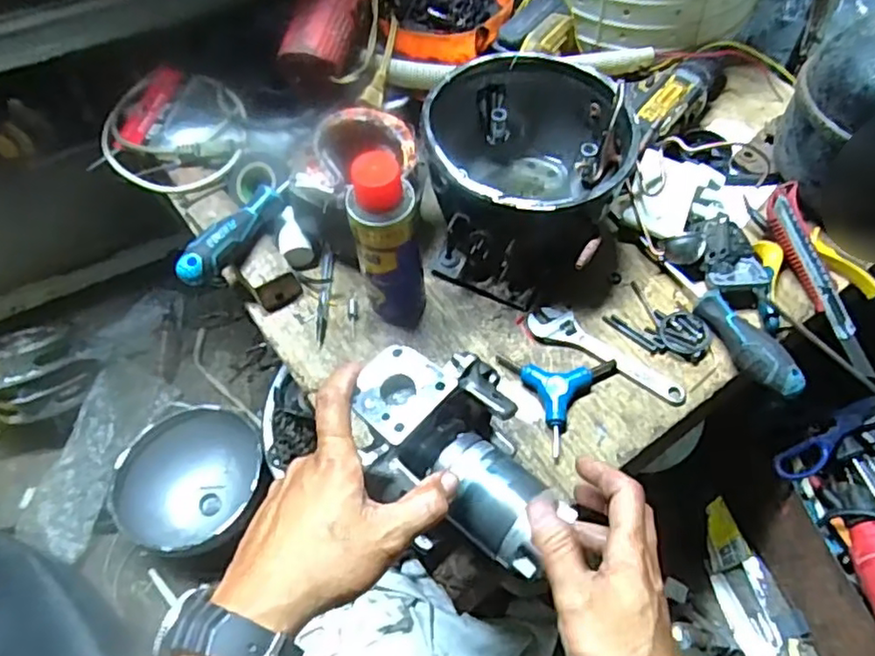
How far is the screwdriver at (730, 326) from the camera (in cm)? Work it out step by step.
Opposite edges: (655, 258), (806, 382)
Actual size across the line of sight ≈ 17.3 cm
Apparent size = √((806 - 655)² + (382 - 258)²) = 195 px
Focal length ≈ 650 px
Depth = focal length · actual size / apparent size = 650 · 17.3 / 195 = 57.7 cm
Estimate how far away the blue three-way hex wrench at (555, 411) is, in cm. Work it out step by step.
Opposite edges: (497, 362), (615, 362)
Actual size across the line of sight ≈ 9.8 cm
Apparent size = 615 - 497 = 118 px
Depth = focal length · actual size / apparent size = 650 · 9.8 / 118 = 54.0 cm
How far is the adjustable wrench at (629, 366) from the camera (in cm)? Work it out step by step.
Opposite edges: (527, 315), (686, 393)
Actual size across the line of sight ≈ 15.4 cm
Apparent size = √((686 - 527)² + (393 - 315)²) = 177 px
Depth = focal length · actual size / apparent size = 650 · 15.4 / 177 = 56.6 cm
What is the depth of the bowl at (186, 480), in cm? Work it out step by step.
Opposite edges: (112, 480), (261, 480)
Actual size across the line of sight ≈ 18.4 cm
Apparent size = 261 - 112 = 149 px
Depth = focal length · actual size / apparent size = 650 · 18.4 / 149 = 80.3 cm
